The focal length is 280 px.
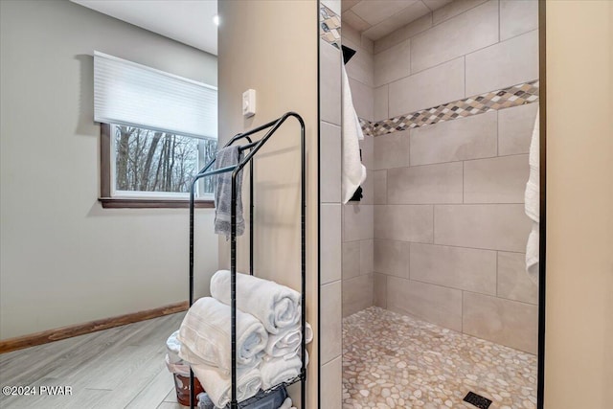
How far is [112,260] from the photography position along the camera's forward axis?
231 centimetres

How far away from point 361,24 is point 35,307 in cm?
325

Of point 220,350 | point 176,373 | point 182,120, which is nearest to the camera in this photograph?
point 220,350

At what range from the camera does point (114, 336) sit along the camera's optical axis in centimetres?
212

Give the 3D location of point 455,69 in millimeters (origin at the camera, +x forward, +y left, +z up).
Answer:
(2051, -1080, 979)

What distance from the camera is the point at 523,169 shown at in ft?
5.43

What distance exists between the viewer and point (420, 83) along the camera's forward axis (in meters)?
2.25

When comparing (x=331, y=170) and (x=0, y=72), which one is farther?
(x=0, y=72)

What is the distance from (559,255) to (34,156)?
9.36ft

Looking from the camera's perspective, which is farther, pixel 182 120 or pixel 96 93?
pixel 182 120

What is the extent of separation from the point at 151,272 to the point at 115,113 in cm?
136

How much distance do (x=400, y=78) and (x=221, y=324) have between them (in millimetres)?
2310

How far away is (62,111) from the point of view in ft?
6.90

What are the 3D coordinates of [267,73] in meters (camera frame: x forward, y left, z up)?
(1.29, 0.18, 0.60)

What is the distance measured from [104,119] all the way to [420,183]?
256 centimetres

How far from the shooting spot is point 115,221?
233 cm

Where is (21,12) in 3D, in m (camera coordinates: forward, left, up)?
(1.95, 1.97, 1.32)

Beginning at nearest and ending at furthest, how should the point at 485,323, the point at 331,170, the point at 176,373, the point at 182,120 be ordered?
the point at 331,170 → the point at 176,373 → the point at 485,323 → the point at 182,120

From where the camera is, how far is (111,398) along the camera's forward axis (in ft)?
4.68

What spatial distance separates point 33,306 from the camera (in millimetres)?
1981

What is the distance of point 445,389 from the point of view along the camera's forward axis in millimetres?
1410

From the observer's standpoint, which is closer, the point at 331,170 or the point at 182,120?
the point at 331,170

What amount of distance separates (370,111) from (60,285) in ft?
9.27
